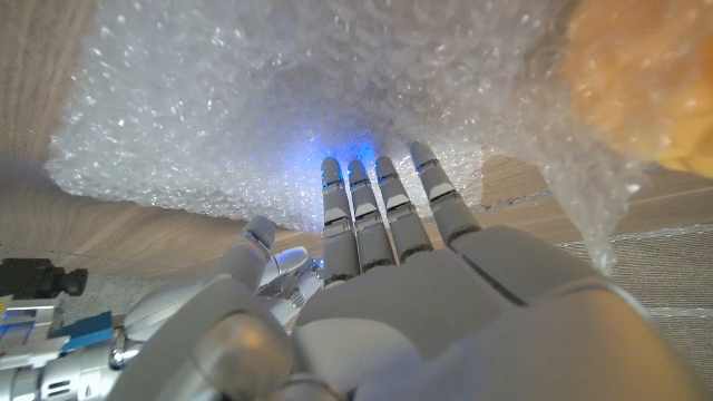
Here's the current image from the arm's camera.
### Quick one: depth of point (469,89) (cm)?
It's about 13.4 cm away.

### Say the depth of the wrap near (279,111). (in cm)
It's roughly 14.4 cm from the lens.

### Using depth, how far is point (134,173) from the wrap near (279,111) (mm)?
It comes to 123 mm.

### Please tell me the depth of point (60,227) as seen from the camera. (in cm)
Estimated at 32.5 cm.

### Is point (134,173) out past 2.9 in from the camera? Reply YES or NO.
YES

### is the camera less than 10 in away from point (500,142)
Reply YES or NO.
YES

